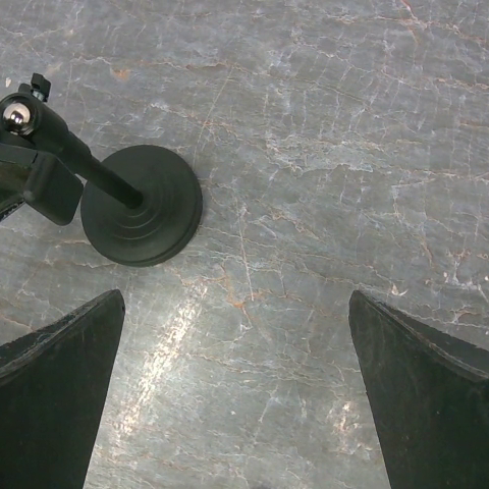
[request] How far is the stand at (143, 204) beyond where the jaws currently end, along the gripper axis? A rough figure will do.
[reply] Still 0.17 m.
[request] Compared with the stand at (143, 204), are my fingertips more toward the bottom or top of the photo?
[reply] The fingertips are closer to the bottom edge than the stand at (143, 204).
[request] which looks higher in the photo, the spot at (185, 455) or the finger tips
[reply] The finger tips are higher in the photo.
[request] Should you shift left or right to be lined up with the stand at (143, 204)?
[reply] I'm going with left.
